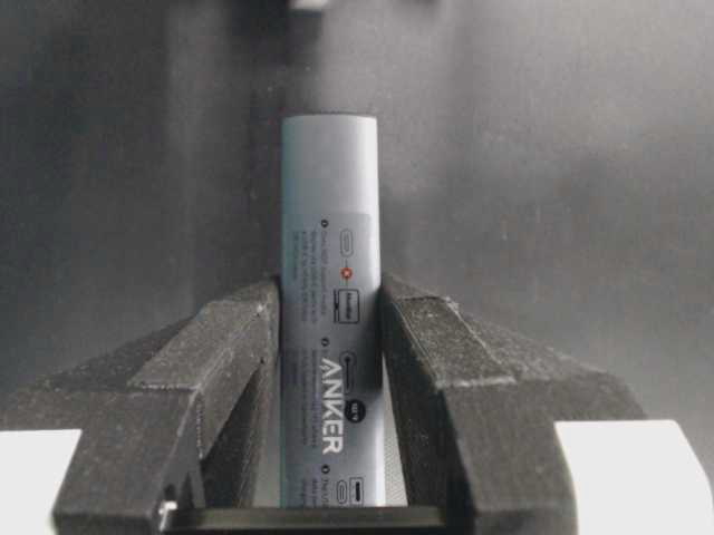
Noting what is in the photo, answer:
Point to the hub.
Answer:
(329, 223)

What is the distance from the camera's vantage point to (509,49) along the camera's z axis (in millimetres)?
190

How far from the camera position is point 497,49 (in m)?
0.190

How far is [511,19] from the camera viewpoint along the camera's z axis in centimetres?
19.0

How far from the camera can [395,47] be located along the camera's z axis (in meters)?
0.188

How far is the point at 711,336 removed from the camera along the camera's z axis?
0.188 meters

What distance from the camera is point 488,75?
7.46 inches

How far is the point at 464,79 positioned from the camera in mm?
189
